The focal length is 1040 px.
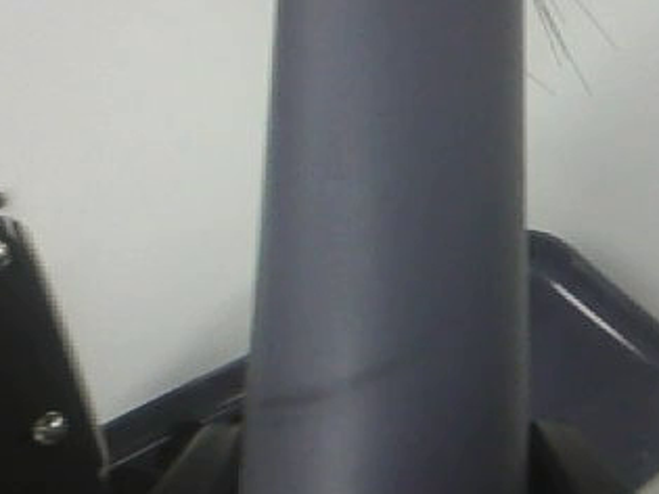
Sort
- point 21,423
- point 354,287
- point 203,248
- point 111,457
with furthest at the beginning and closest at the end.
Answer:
point 203,248
point 111,457
point 21,423
point 354,287

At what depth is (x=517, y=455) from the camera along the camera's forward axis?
0.10 meters

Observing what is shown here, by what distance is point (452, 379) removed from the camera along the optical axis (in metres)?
0.10

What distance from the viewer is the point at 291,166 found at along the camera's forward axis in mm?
106

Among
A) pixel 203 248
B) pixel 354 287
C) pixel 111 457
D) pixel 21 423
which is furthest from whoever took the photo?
pixel 203 248

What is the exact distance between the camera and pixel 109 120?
39.4 cm

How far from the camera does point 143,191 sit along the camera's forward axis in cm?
38.0

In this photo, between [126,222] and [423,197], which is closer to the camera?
[423,197]

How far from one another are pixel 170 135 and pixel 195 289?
0.06 m

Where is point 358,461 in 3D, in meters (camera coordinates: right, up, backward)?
(0.003, -0.020, -0.096)

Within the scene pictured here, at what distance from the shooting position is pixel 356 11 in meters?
0.11

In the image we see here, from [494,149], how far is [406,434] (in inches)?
1.19

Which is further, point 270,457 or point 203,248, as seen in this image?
point 203,248

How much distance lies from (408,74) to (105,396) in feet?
0.88

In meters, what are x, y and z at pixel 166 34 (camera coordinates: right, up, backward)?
(-0.063, 0.082, -0.405)

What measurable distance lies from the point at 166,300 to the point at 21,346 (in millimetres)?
124

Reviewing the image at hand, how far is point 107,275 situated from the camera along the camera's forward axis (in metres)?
0.37

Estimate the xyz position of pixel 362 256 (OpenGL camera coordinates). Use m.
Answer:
(0.003, -0.001, -0.100)

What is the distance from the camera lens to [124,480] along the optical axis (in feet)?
1.06

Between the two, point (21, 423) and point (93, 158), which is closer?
point (21, 423)

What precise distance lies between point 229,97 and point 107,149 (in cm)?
4.8

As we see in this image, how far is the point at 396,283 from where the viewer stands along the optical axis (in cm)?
9.9

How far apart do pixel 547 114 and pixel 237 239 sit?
0.12m
